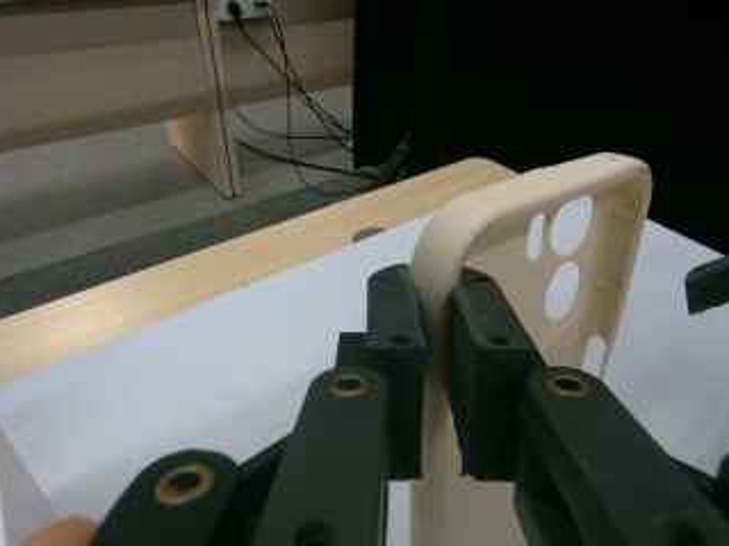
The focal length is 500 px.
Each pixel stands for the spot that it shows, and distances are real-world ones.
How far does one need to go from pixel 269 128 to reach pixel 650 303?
2127 millimetres

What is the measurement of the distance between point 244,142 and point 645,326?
2.049m

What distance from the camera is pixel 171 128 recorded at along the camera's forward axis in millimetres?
2071

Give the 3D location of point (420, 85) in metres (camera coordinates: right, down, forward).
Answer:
(0.162, -0.540, 1.414)

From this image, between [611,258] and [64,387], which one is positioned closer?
[611,258]

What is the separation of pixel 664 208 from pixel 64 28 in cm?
151.4

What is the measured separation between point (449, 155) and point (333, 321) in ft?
4.100

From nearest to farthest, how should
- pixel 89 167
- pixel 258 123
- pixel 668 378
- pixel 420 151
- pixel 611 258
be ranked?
pixel 611 258
pixel 668 378
pixel 420 151
pixel 89 167
pixel 258 123

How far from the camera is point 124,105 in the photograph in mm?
1479

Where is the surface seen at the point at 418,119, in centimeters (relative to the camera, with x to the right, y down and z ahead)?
(16.2, -46.2, 147.9)

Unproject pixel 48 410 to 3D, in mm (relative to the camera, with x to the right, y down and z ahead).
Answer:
(-200, 88, 321)

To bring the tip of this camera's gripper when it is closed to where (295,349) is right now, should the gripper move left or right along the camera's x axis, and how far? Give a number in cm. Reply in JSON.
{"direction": "left", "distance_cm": 6.5}

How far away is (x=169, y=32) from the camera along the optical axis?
4.689 ft

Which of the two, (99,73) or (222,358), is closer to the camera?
(222,358)

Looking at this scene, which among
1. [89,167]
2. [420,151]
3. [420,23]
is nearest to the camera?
[420,23]

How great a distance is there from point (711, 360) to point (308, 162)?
1.845 metres

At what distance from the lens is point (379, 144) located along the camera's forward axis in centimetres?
164.5

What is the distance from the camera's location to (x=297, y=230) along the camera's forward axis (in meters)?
0.525

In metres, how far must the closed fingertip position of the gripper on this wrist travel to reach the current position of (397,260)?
0.343

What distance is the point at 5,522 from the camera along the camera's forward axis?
179 mm

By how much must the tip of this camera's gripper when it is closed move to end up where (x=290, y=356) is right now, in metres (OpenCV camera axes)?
(-0.068, 0.053, 0.249)

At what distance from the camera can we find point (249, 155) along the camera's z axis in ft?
6.927

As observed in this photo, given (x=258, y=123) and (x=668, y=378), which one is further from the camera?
(x=258, y=123)

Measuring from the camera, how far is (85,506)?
0.273 meters

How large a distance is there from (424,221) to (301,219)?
0.444 ft

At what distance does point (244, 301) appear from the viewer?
0.407m

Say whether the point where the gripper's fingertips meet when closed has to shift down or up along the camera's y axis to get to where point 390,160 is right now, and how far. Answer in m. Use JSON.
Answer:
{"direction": "up", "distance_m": 0.362}
